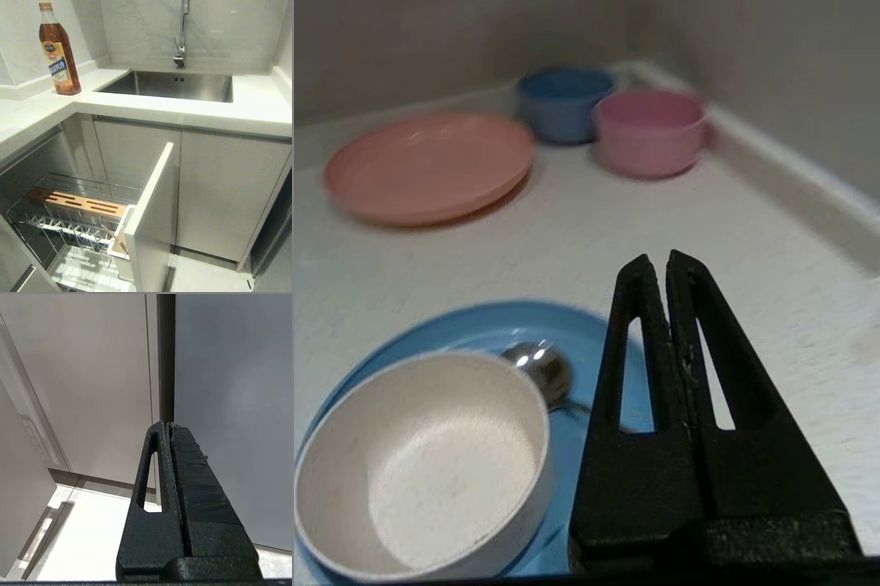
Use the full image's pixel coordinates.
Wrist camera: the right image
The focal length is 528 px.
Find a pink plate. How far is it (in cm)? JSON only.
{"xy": [431, 166], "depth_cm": 56.2}
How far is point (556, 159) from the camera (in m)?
0.599
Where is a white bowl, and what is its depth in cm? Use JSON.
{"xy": [423, 463], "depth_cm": 29.6}
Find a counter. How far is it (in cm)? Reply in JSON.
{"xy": [842, 326], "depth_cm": 40.8}
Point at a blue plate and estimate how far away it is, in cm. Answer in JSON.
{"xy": [476, 326], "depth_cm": 36.8}
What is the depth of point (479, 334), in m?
0.369
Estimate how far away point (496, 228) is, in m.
0.501
